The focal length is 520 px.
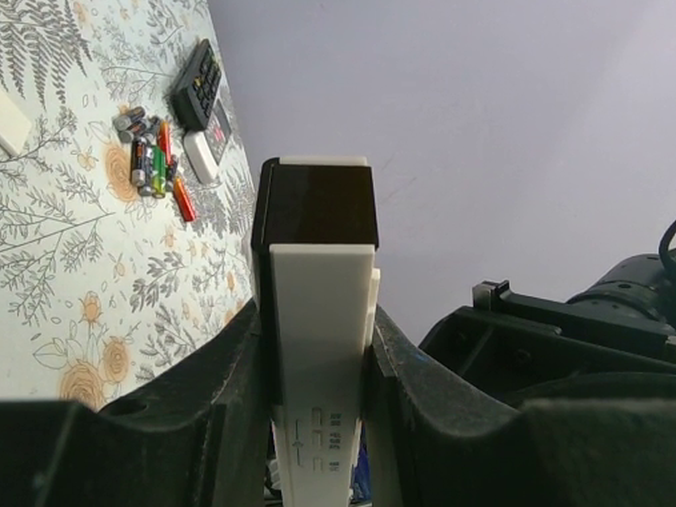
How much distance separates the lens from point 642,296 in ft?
0.81

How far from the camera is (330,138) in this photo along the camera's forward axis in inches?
30.88

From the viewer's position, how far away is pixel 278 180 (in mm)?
102

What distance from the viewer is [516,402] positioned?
7.44 inches

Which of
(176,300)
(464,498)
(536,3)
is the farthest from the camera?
(536,3)

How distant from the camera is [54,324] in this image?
280mm

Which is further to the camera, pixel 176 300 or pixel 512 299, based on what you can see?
pixel 176 300

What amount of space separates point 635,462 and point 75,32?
42.3 centimetres

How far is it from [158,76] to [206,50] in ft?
0.43

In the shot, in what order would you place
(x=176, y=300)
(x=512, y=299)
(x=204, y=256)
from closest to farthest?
(x=512, y=299)
(x=176, y=300)
(x=204, y=256)

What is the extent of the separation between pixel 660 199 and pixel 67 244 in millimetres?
772

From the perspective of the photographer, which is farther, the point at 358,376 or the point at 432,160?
the point at 432,160

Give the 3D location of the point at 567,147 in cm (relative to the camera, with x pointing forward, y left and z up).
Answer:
(75.4, -32.9, 15.2)

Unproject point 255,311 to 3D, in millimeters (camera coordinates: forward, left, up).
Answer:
(129, 20, -14)

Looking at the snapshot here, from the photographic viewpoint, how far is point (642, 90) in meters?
0.73

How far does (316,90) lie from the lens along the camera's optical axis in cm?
77.3

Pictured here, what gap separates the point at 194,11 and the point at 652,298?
1.996 ft

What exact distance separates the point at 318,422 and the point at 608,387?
0.364ft

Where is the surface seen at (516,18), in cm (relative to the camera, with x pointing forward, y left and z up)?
(72.9, -25.0, 32.9)

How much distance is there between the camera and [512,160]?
2.511 ft

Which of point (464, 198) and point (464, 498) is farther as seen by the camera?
point (464, 198)

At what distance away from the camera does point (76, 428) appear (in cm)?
3.5
